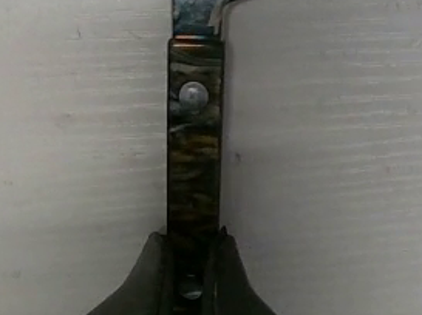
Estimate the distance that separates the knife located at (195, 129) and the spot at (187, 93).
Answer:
0.8 cm
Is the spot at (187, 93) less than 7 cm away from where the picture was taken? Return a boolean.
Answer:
false
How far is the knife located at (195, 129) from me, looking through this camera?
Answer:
13.5 cm
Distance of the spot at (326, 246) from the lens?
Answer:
14.5 cm
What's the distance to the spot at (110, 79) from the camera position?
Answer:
13.7 cm
